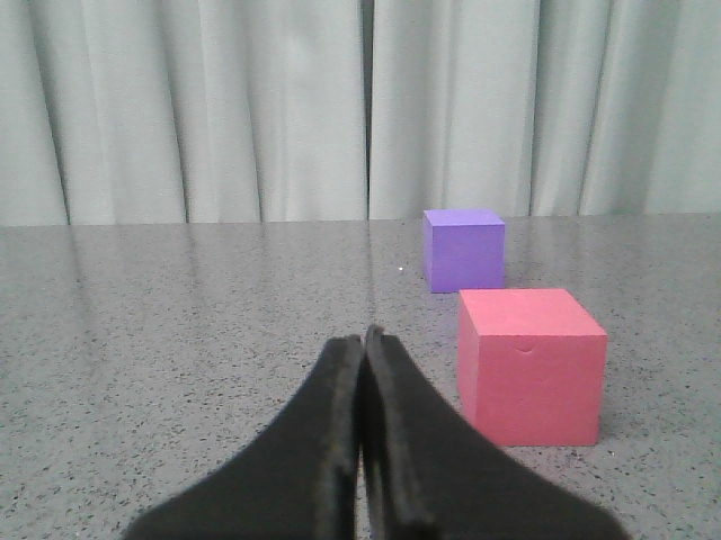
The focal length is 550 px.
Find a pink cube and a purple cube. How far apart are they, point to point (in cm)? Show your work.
Pink cube: pixel (532, 348), depth ≈ 26.1 cm
Purple cube: pixel (462, 239), depth ≈ 46.0 cm
Difference across the image ≈ 5.4 cm
Depth difference = 46.0 - 26.1 = 19.9 cm
Straight-line distance = √(difference across the image² + depth difference²) = √(5.4² + 19.9²) = 20.6 cm
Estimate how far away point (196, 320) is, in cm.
43.7
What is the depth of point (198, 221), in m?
0.739
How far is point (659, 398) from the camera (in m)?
0.312
